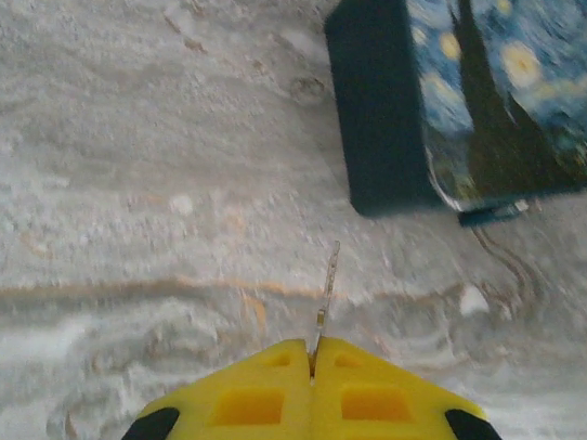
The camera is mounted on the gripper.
Of the spot at pixel (335, 120) and the spot at pixel (55, 247), the one farther from the camera is the spot at pixel (335, 120).
How much farther the spot at pixel (490, 357) is than the spot at pixel (219, 335) from the camera: 0.06 m.
From where the picture was taken, the spot at pixel (223, 202) is about 0.21 m away.
